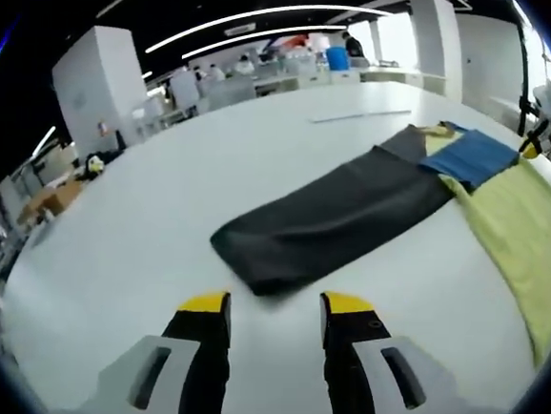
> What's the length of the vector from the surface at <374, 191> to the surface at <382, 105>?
My estimate is 44.9cm.
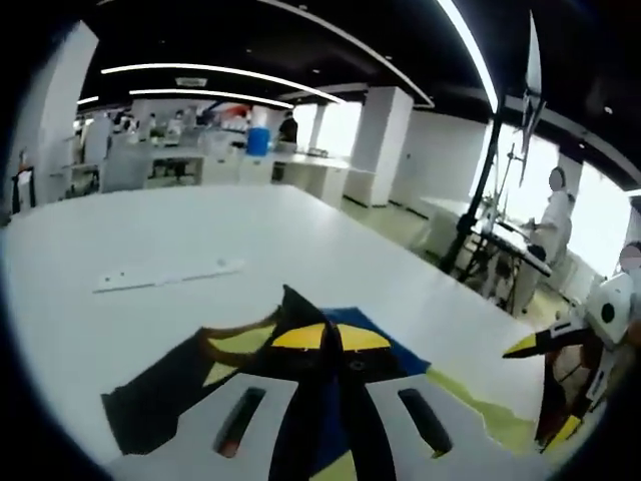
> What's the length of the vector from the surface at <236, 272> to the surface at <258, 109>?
My estimate is 647.3cm.
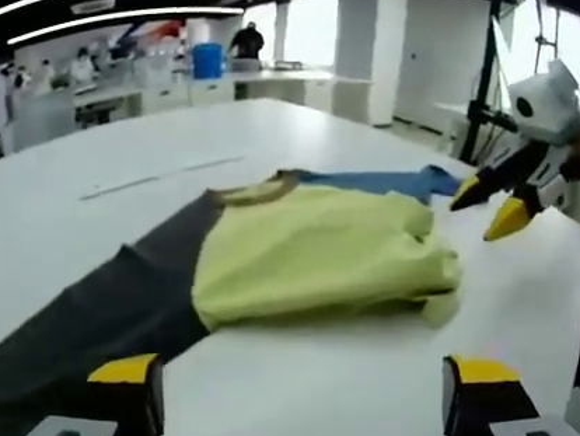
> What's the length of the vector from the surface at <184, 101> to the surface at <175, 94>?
My estimate is 9.4cm.
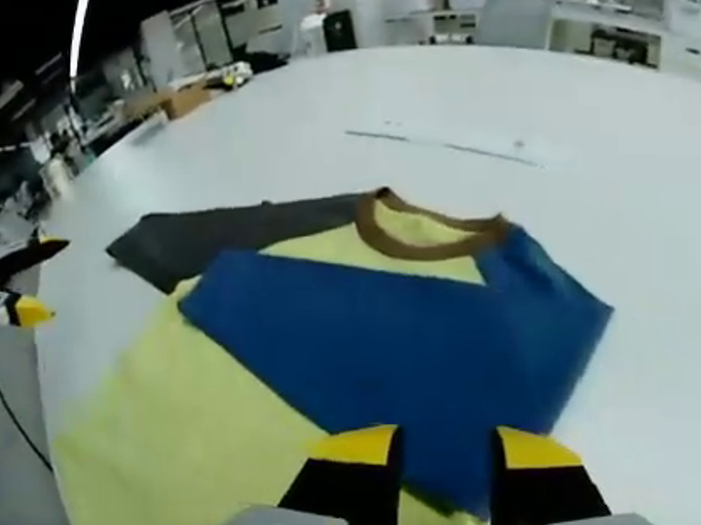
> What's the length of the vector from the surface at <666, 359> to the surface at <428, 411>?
My estimate is 15.0cm.
